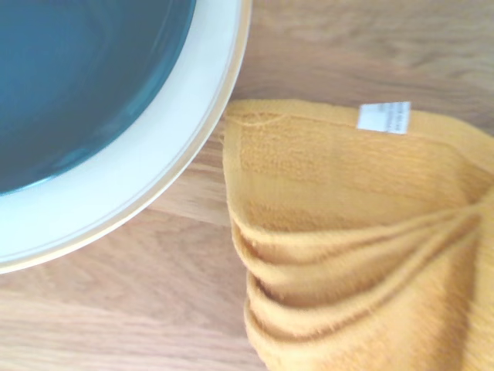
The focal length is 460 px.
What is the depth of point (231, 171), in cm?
22.9
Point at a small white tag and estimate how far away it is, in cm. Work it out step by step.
Location: (384, 117)
Edge pixels: (359, 118), (409, 118)
Size in the image = 409 - 359 = 50 px
Real size ≈ 2.6 cm
Distance = focal length × real size / size in the image = 460 × 2.6 / 50 = 23.9 cm
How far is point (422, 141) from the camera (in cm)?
24.1
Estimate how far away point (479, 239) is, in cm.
23.1
